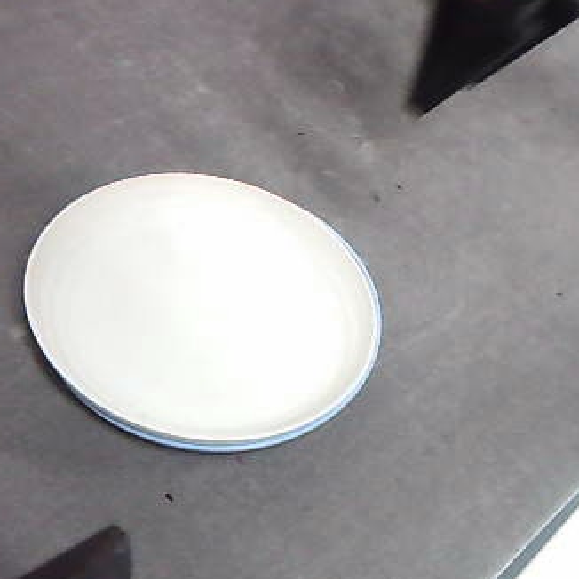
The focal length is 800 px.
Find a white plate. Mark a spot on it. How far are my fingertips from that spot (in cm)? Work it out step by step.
Where the fingertips would meet: pixel (417, 544), depth ≈ 12.3 cm
White plate: pixel (203, 309), depth ≈ 50.3 cm
Ahead = object depth − fingertip depth = 50.3 − 12.3 = 38.0 cm
Right of the fingertips ≈ -13.1 cm
Down from the fingertips ≈ -5.5 cm
Total distance = √(ahead² + right² + down²) = √(38.0² + (-13.1)² + (-5.5)²) = 40.6 cm
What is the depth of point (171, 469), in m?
0.450
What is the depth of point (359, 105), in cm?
66.5
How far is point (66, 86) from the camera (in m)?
0.593
